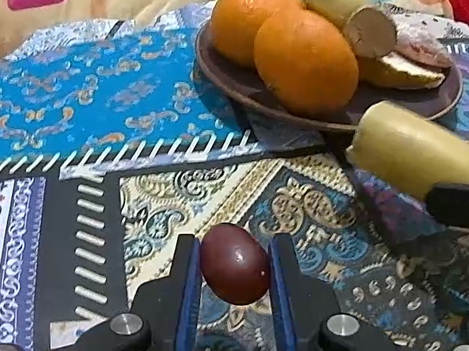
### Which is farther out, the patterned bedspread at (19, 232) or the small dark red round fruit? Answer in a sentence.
From the camera's viewpoint, the farther of the patterned bedspread at (19, 232) and the small dark red round fruit is the patterned bedspread.

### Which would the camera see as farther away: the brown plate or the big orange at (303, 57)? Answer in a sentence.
Comparing the brown plate with the big orange at (303, 57), the object at greater depth is the brown plate.

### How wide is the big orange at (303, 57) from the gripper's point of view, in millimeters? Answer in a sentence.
The width across the big orange at (303, 57) works out to 48 mm.

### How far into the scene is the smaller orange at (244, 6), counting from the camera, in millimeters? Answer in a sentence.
The distance between the lens and the smaller orange at (244, 6) is 249 mm.

